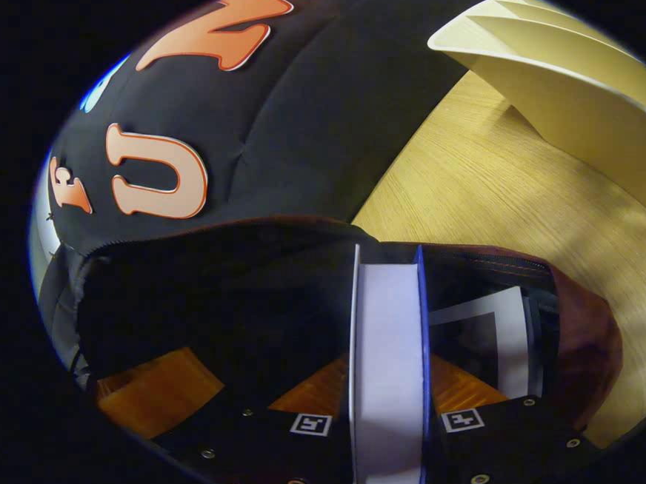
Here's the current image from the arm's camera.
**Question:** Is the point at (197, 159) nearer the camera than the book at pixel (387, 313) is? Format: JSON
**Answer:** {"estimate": false}

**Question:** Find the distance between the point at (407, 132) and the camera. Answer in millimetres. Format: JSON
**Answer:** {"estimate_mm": 430}

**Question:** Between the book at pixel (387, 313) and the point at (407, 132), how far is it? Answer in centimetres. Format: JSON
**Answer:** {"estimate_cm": 46.5}

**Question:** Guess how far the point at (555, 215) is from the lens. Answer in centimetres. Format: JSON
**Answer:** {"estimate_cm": 14.2}

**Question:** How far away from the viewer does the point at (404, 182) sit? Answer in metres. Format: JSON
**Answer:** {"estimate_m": 0.431}

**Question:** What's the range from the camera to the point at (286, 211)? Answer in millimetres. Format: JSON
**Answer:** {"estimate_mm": 553}

